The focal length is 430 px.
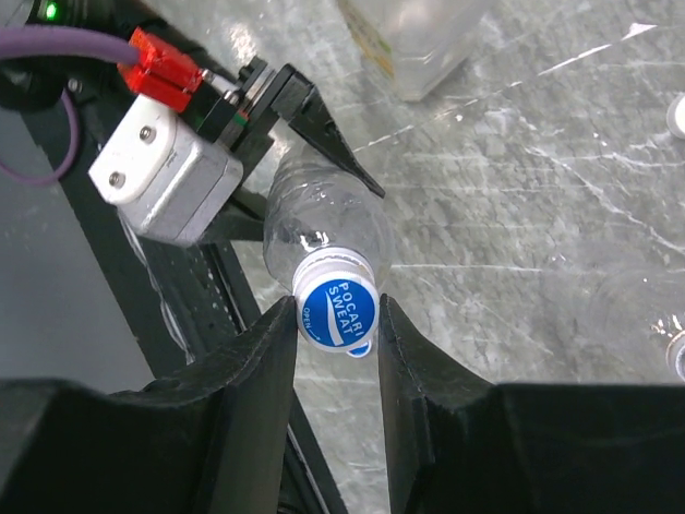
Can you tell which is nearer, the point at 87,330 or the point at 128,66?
the point at 128,66

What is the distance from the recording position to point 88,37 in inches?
4.76

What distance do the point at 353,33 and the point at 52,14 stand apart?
0.203m

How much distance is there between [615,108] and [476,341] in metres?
0.247

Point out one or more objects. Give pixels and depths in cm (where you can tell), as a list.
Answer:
- blue cap [336, 303]: 13.9 cm
- yellow label [372, 42]

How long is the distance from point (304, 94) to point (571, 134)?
0.290 metres

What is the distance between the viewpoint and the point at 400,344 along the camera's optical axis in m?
0.102

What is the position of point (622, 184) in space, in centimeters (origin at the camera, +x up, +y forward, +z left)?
(6.5, 37.9, -25.3)

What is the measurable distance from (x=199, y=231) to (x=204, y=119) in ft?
0.139

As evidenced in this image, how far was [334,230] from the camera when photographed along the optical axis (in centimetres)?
17.8

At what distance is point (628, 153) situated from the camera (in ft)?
1.224

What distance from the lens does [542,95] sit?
37.6 centimetres

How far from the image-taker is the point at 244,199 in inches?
10.10

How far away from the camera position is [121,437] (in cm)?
3.2

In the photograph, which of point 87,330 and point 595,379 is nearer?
point 595,379

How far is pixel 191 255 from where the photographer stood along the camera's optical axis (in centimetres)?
45.6

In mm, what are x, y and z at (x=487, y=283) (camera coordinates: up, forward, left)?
(-25, 414, -140)

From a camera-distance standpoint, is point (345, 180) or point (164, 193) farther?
point (345, 180)
